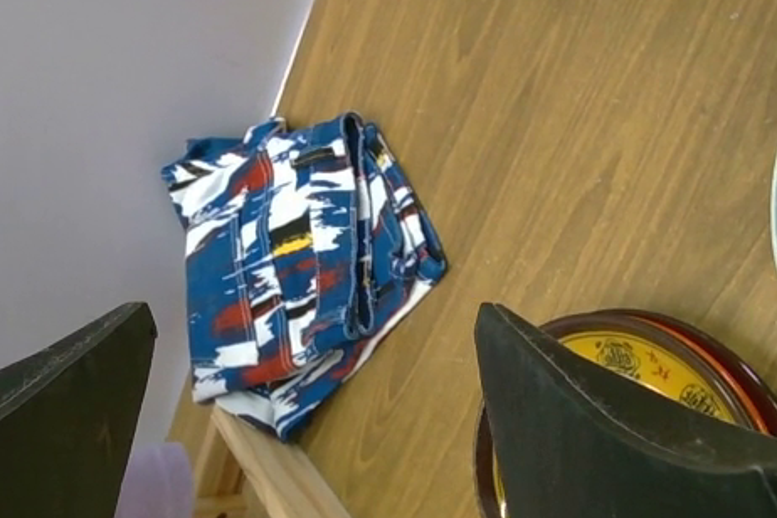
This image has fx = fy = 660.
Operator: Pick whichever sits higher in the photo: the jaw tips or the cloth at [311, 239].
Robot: the cloth at [311, 239]
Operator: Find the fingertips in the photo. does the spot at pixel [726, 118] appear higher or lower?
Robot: higher
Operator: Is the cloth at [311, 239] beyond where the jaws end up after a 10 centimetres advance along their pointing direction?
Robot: yes
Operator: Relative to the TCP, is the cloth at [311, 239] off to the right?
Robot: no
